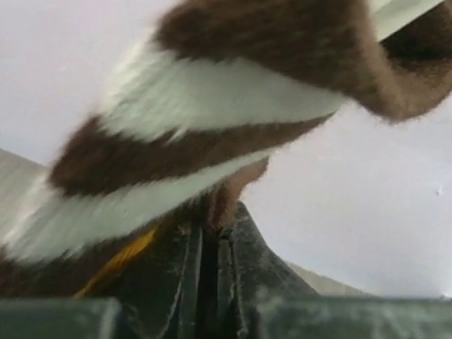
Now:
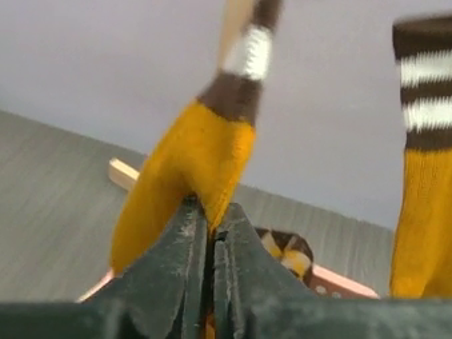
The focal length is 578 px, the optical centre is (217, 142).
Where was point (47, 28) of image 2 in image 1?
[14, 49]
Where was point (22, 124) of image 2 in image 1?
out of view
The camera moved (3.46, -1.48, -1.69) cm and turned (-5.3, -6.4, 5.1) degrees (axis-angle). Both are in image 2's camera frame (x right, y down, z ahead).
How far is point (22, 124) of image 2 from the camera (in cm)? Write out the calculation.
Match in image 1: out of view, so can't triangulate
Depth ≈ 74.9 cm
